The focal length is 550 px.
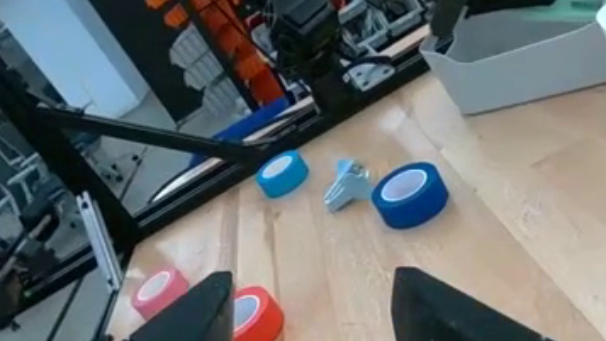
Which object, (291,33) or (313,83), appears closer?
(291,33)

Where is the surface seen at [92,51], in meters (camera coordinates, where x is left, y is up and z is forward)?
(1.855, 1.044, 4.760)

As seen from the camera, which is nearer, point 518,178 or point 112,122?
point 518,178

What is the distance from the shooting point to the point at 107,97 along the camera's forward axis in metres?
4.859

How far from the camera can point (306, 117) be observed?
79.4cm

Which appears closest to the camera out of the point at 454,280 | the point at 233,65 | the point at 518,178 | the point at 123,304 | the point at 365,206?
the point at 454,280

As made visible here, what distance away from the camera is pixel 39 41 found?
4.669 m

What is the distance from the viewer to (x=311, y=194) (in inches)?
24.42

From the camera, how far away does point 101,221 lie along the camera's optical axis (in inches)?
29.39

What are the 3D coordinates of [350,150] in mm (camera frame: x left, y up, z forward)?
(-55, 23, 664)

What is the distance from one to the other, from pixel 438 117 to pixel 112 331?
432mm

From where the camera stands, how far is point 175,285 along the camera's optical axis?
1.872 feet

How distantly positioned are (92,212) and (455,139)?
0.487m

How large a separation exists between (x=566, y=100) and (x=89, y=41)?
15.938 ft

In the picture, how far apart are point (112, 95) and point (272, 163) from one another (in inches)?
178.91

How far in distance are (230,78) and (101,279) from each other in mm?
2298

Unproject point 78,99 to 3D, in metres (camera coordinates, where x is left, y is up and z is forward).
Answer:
(2.001, 0.635, 4.799)

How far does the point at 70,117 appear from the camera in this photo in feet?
2.353

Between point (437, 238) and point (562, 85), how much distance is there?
0.588 ft

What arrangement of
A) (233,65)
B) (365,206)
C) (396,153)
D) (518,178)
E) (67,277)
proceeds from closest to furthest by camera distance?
1. (518,178)
2. (365,206)
3. (396,153)
4. (67,277)
5. (233,65)

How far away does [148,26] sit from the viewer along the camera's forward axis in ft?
14.930

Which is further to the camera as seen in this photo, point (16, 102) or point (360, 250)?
point (16, 102)

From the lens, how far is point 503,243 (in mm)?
393
